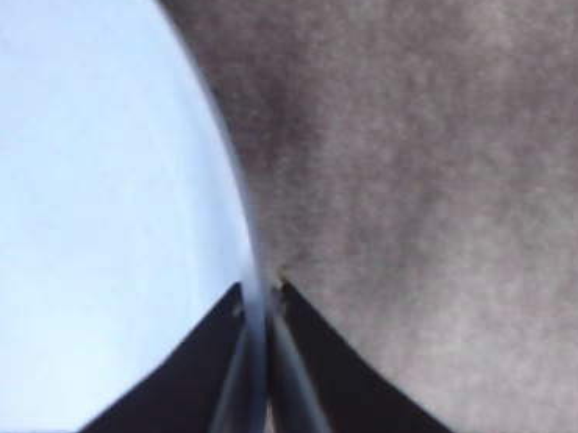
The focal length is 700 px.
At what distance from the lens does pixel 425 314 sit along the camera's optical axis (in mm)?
189

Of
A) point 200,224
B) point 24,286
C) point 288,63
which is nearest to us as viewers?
point 200,224

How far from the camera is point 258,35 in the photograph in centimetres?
20.1

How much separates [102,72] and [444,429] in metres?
0.102

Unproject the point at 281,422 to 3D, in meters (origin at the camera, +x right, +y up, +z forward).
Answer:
(-0.001, -0.033, 0.116)

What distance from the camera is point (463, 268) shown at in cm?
18.4

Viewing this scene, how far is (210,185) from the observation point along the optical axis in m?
0.143

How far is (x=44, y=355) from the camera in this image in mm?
179

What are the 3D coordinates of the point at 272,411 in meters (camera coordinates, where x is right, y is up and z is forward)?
(-0.003, -0.034, 0.125)

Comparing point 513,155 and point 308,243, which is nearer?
point 513,155

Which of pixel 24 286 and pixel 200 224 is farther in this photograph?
pixel 24 286

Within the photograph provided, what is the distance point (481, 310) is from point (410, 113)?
0.176ft

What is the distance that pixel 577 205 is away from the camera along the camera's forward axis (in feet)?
0.569

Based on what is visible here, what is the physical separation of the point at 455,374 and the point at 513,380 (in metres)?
0.014

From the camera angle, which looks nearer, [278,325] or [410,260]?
[278,325]

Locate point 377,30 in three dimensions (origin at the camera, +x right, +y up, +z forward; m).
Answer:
(0.024, 0.050, 0.188)

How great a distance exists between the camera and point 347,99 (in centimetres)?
19.2

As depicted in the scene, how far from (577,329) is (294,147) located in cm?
8.5

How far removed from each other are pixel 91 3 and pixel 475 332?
0.401 feet

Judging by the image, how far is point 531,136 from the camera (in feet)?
0.577

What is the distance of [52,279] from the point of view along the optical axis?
0.173 meters

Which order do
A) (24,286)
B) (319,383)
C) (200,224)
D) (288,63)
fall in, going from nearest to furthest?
(319,383) → (200,224) → (24,286) → (288,63)

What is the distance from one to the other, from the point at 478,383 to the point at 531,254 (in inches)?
1.41
